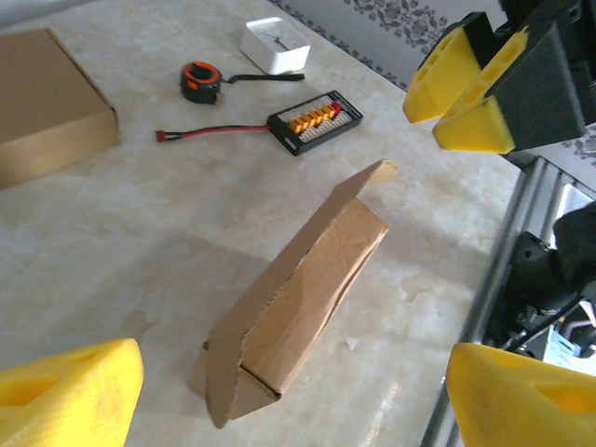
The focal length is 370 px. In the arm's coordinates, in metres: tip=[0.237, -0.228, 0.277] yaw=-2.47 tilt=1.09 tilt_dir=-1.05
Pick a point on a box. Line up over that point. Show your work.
Box: at (255, 351)
Where the gripper would land: (204, 443)
Error right in the picture ≈ 0.009 m
Error up in the picture ≈ 0.034 m
Picture right, in the arm's axes = (cos(yaw), sin(yaw)) = (cos(-2.47), sin(-2.47)) = (-0.783, -0.622)
Picture up, in the arm's axes = (-sin(yaw), cos(yaw)) = (0.622, -0.783)
Move = error right × picture right + error up × picture up = 0.009 × (-0.783, -0.622) + 0.034 × (0.622, -0.783) = (0.014, -0.032) m
New position = tip + move = (0.237, -0.228) + (0.014, -0.032) = (0.251, -0.260) m
Distance to move = √(0.014² + (-0.032)²) = 0.035 m
Lined up already (within 0.02 m)? 0.035 ≥ 0.02, so no
